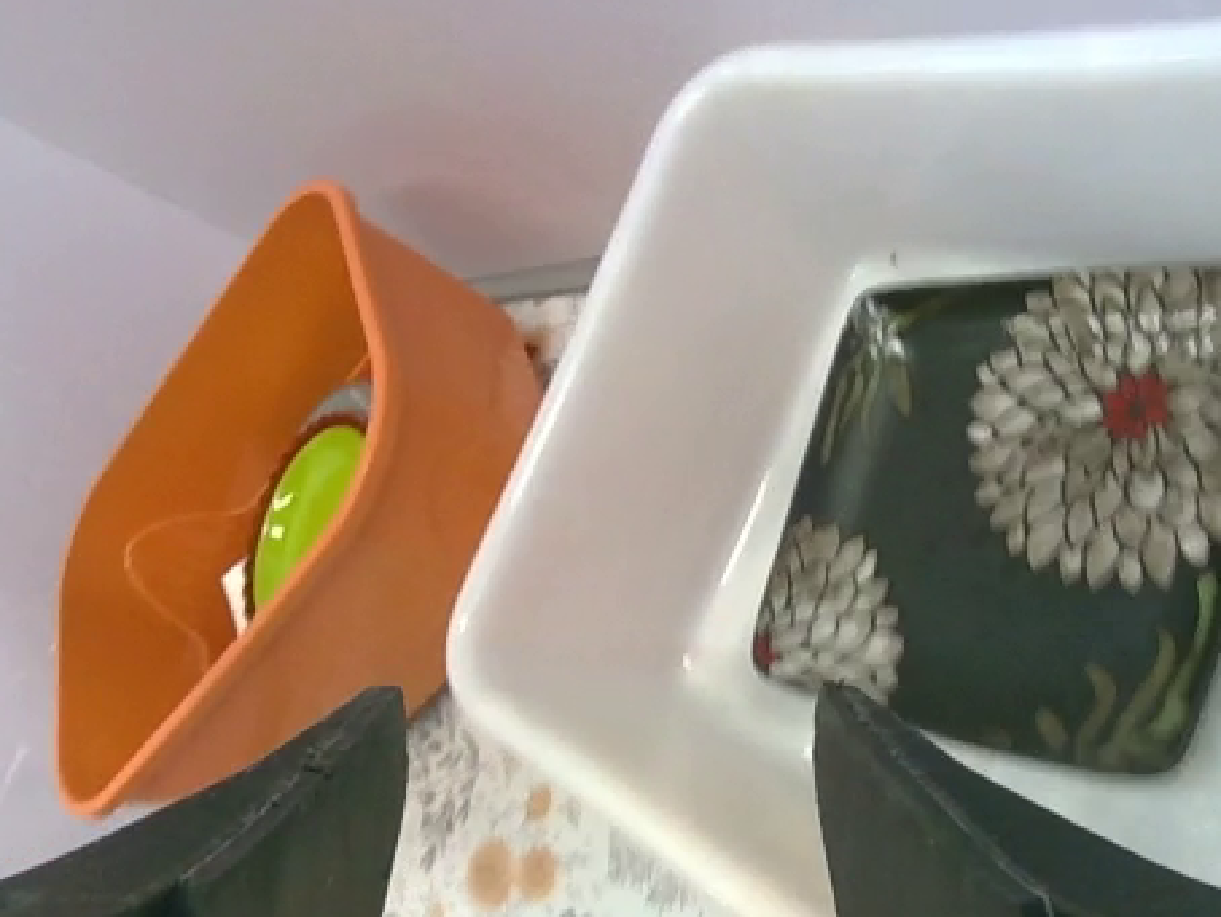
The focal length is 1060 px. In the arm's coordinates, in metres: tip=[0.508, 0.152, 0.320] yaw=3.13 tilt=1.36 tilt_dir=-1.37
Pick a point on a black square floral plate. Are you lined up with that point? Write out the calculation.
Black square floral plate: pixel (1023, 517)
Where the gripper would land, going straight down: (1217, 879)
Error right in the picture ≈ -0.045 m
Error up in the picture ≈ 0.144 m
Picture right, in the arm's axes = (cos(yaw), sin(yaw)) = (cos(3.13), sin(3.13)) = (-1.000, 0.012)
Picture up, in the arm's axes = (-sin(yaw), cos(yaw)) = (-0.012, -1.000)
Move = error right × picture right + error up × picture up = -0.045 × (-1.000, 0.012) + 0.144 × (-0.012, -1.000) = (0.043, -0.145) m
Goal = tip + move = (0.508, 0.152) + (0.043, -0.145) = (0.551, 0.007) m
Length of the move = √(0.043² + (-0.145)²) = 0.151 m
Lined up (within 0.02 m)? 0.151 ≥ 0.02, so no
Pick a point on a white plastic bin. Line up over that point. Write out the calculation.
White plastic bin: pixel (646, 665)
Where the gripper would land, going straight down: (1217, 879)
Error right in the picture ≈ -0.235 m
Error up in the picture ≈ 0.120 m
Picture right, in the arm's axes = (cos(yaw), sin(yaw)) = (cos(3.13), sin(3.13)) = (-1.000, 0.012)
Picture up, in the arm's axes = (-sin(yaw), cos(yaw)) = (-0.012, -1.000)
Move = error right × picture right + error up × picture up = -0.235 × (-1.000, 0.012) + 0.120 × (-0.012, -1.000) = (0.234, -0.123) m
Goal = tip + move = (0.508, 0.152) + (0.234, -0.123) = (0.742, 0.029) m
Length of the move = √(0.234² + (-0.123)²) = 0.264 m
Lined up before moving (within 0.02 m)? 0.264 ≥ 0.02, so no
